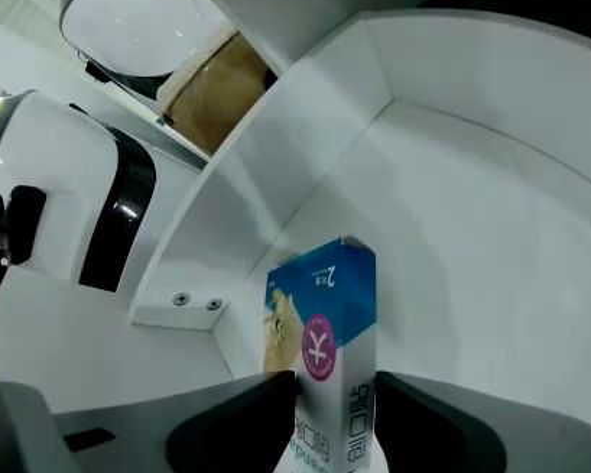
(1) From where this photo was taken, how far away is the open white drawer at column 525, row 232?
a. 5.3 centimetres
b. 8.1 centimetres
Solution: b
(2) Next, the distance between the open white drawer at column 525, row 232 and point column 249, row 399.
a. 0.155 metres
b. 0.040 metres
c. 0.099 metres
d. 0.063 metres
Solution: a
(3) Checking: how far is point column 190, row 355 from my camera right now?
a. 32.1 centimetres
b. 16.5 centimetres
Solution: b
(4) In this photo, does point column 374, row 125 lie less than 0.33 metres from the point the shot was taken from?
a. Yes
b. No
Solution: a
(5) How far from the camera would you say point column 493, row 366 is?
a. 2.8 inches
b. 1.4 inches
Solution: a
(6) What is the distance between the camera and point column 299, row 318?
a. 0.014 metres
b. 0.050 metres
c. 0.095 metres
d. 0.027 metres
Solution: c
